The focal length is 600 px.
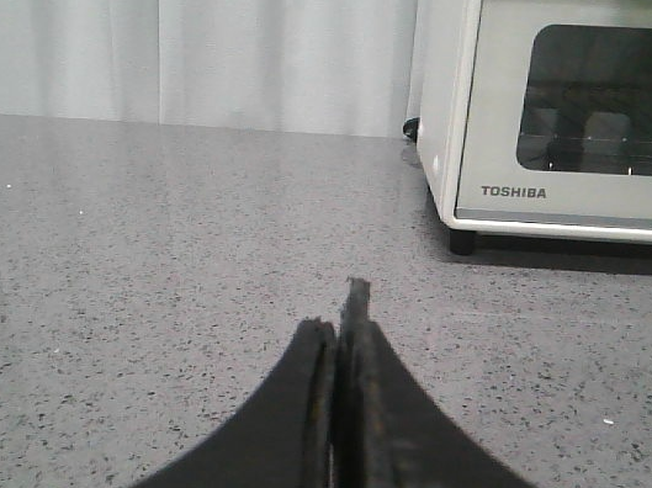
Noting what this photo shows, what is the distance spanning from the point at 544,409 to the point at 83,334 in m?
0.23

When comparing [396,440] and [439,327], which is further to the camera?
[439,327]

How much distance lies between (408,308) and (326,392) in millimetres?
252

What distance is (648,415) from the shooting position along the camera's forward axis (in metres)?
0.26

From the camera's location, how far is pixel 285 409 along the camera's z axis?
0.09 meters

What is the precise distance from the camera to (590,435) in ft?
0.83

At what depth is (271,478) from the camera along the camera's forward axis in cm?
6.6

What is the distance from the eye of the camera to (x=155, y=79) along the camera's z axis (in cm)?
73.6

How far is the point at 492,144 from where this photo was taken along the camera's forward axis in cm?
37.6

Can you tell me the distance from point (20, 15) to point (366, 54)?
0.41 m

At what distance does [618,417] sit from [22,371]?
26.6cm

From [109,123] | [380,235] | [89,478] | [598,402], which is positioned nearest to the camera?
[89,478]

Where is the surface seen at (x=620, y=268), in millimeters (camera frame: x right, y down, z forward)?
(202, 16, 411)

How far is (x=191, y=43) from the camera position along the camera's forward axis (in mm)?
716

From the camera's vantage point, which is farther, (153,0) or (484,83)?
(153,0)

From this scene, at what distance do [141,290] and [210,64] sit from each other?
0.44m

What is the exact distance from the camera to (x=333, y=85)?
2.400 feet

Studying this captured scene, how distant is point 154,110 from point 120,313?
1.612 feet

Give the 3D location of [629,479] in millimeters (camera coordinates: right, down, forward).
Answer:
(115, 89, 230)

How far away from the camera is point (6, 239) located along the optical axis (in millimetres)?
421

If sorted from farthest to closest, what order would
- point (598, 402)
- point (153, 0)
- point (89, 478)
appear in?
point (153, 0) → point (598, 402) → point (89, 478)

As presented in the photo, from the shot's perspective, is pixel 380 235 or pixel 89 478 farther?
pixel 380 235

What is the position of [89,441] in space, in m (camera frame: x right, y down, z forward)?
(-0.092, 0.076, 0.241)
